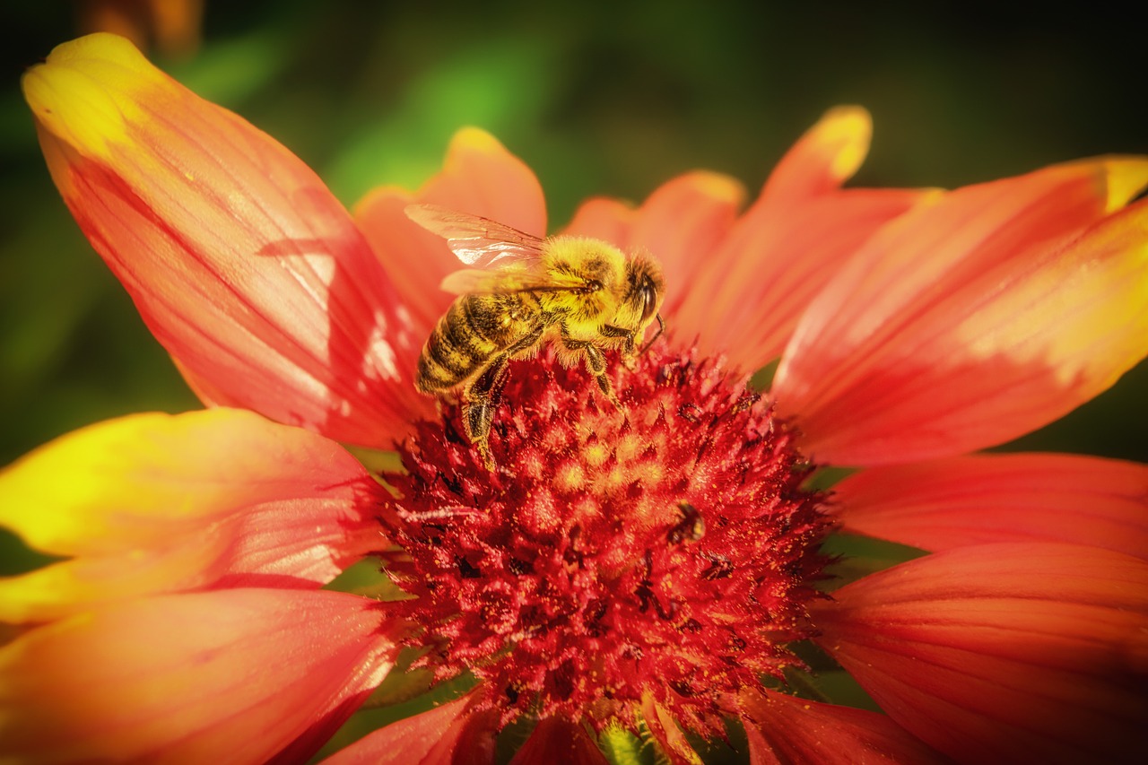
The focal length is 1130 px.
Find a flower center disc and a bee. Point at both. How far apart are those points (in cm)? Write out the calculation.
Flower center disc: at (611, 543), depth ≈ 5.6 cm
Bee: at (528, 308), depth ≈ 6.1 cm
Difference in the image plane ≈ 1.3 cm
Depth difference = 6.1 − 5.6 = 0.5 cm
Straight-line distance = √(difference in the image plane² + depth difference²) = √(1.3² + 0.5²) = 1.4 cm
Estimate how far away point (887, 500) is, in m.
0.067
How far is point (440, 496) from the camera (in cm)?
5.9
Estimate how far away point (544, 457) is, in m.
0.059
